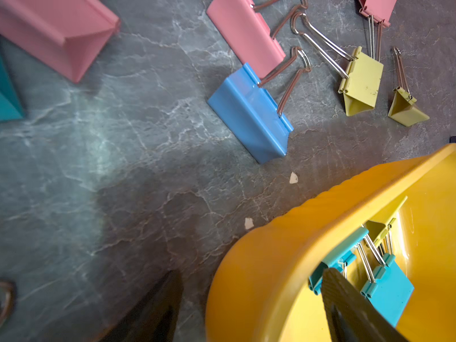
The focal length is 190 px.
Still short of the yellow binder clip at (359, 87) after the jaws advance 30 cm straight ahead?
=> no
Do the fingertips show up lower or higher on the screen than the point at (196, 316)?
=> higher
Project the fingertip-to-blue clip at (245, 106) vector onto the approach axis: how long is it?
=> roughly 4.4 cm
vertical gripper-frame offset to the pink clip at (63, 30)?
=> up 9.8 cm
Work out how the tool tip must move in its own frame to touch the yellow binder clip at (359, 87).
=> right 9.7 cm, up 7.2 cm and forward 12.4 cm
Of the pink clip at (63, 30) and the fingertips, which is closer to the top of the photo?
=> the pink clip at (63, 30)
